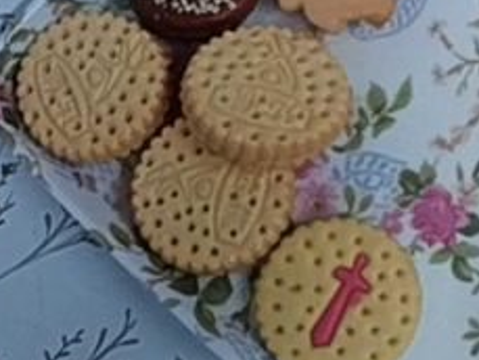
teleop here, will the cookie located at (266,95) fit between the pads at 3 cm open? No.
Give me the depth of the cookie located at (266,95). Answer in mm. 199
